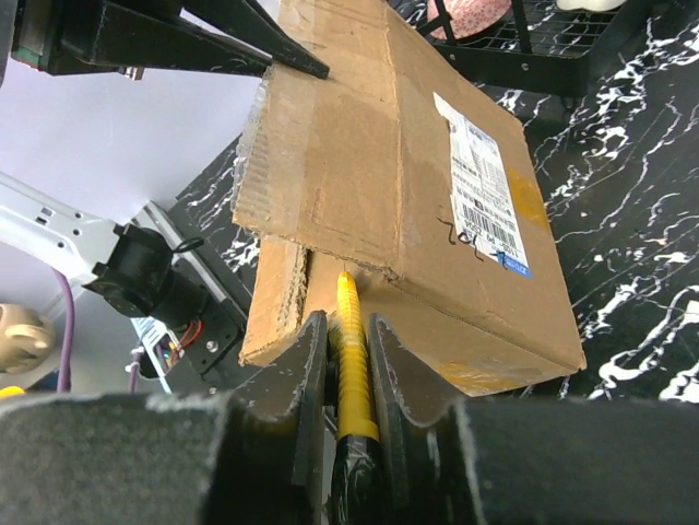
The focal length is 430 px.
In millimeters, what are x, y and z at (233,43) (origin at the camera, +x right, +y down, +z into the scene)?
(-53, -99, 187)

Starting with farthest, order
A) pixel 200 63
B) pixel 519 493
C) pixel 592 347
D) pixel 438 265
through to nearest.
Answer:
pixel 592 347 > pixel 438 265 > pixel 200 63 > pixel 519 493

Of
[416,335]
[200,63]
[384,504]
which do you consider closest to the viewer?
[384,504]

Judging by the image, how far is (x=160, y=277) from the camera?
1.585 feet

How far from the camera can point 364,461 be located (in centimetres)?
8.5

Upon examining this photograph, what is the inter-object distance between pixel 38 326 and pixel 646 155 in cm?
80.8

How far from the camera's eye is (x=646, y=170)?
0.39 m

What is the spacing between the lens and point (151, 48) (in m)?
0.16

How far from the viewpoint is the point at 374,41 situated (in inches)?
10.22

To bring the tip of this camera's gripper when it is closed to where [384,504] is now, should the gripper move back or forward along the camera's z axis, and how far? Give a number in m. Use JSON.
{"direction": "back", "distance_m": 0.074}

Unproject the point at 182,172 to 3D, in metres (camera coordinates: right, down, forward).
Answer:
(-0.315, -0.174, 0.784)

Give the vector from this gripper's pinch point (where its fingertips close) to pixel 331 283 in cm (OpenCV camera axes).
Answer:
(-1.0, -1.0, 8.1)

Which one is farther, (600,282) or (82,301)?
(82,301)

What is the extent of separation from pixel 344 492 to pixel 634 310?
1.126 feet

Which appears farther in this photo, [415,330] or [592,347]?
[592,347]

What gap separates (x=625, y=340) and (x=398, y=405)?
0.33m

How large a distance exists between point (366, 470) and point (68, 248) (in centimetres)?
43.6

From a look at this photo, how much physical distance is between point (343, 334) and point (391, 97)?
0.16m

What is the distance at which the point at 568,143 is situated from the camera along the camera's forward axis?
1.458 ft

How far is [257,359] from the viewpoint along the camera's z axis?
0.27 m

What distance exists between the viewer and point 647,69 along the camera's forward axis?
0.45 meters

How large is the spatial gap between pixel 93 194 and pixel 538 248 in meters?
0.71

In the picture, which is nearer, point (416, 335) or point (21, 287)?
point (416, 335)

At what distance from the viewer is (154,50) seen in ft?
0.54

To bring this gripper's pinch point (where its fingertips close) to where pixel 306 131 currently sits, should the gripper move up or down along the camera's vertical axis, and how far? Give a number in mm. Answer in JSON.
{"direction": "up", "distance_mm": 81}

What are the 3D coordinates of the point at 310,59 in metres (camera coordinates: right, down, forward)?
(-0.021, -0.103, 0.210)

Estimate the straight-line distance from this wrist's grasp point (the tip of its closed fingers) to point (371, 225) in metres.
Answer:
0.06
